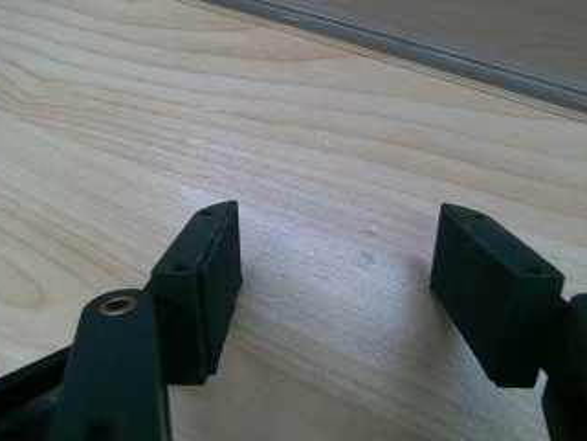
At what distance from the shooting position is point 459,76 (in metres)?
0.151

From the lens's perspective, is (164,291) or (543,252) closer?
(164,291)

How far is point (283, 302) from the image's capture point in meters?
0.109

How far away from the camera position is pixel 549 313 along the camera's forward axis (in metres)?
0.066

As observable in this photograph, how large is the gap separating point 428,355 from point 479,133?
81mm

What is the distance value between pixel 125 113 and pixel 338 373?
11.3 centimetres

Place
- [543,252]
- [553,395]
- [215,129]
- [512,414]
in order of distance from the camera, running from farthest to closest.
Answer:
[215,129] → [543,252] → [512,414] → [553,395]

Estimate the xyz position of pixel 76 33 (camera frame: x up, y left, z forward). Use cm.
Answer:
(7.6, 8.8, 16.4)

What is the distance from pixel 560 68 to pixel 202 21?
0.146 m

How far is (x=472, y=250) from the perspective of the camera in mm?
78

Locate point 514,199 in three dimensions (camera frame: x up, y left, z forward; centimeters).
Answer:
(0.7, -7.1, 12.5)

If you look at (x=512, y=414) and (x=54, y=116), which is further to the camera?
(x=54, y=116)

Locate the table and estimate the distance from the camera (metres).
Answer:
(55, 138), 0.138 metres

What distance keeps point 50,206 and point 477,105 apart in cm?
14.9

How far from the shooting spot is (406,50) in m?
0.157

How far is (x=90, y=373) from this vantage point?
52mm

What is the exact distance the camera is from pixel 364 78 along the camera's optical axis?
15.1 cm

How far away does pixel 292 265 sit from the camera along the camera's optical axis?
0.376ft
